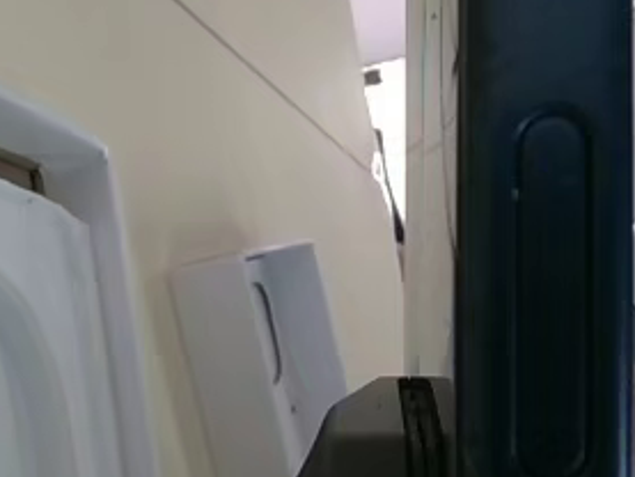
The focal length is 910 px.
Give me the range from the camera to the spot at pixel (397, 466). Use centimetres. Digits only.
7.0
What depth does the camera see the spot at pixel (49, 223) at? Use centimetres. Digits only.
22.4
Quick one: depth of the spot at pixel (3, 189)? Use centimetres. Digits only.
20.8
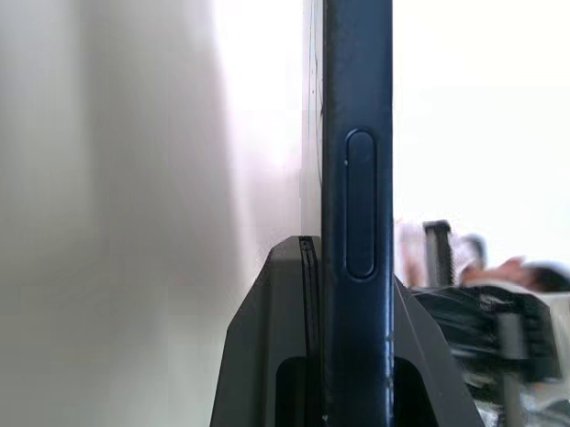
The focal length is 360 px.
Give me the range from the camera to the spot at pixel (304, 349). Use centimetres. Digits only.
6.0
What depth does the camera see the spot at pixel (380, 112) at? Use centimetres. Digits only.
5.7
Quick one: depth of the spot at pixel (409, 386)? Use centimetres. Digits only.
6.0
